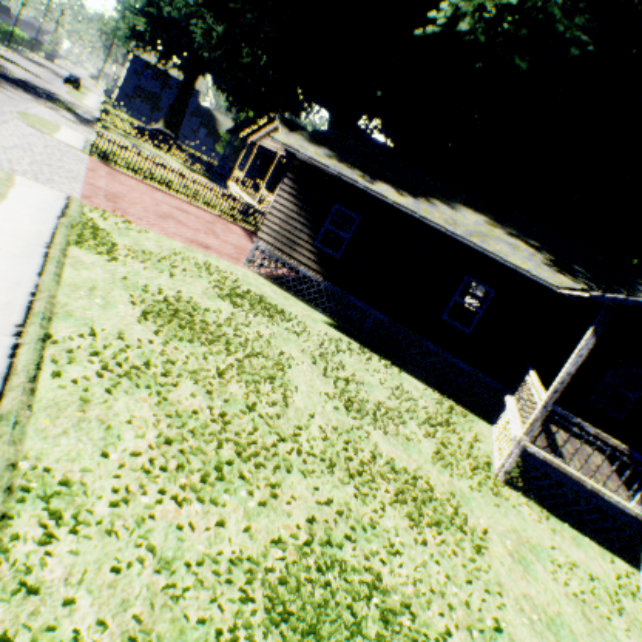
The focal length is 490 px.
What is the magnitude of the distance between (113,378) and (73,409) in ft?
3.27

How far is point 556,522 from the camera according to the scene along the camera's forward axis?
34.3 feet

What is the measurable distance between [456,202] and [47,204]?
1263 cm

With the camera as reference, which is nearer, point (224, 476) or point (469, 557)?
point (224, 476)

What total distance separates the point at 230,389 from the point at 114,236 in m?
7.15

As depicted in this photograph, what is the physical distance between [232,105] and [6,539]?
199 ft

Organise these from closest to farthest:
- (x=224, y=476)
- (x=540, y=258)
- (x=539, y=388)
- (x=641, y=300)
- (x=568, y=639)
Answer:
(x=224, y=476) → (x=568, y=639) → (x=641, y=300) → (x=539, y=388) → (x=540, y=258)

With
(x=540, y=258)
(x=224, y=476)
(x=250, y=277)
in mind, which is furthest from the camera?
(x=250, y=277)

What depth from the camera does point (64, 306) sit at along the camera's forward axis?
27.4 ft

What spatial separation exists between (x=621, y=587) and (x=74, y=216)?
48.0 feet

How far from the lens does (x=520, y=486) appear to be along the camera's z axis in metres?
10.9

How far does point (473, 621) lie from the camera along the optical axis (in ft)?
20.2

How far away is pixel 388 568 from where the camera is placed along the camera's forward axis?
628cm

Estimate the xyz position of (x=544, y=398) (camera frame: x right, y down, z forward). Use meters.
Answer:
(4.82, 1.68, 10.63)

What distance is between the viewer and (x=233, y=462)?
6594 mm

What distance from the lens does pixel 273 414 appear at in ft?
28.2

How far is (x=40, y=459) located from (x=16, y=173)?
38.8 ft

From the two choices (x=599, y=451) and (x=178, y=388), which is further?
(x=599, y=451)

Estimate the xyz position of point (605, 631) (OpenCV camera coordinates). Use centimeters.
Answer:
(427, 465, 746)

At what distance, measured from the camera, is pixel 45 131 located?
22596mm

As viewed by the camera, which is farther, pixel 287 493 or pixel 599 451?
pixel 599 451

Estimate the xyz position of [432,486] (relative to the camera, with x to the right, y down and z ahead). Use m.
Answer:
(2.03, 2.99, 8.98)

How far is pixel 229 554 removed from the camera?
17.1ft
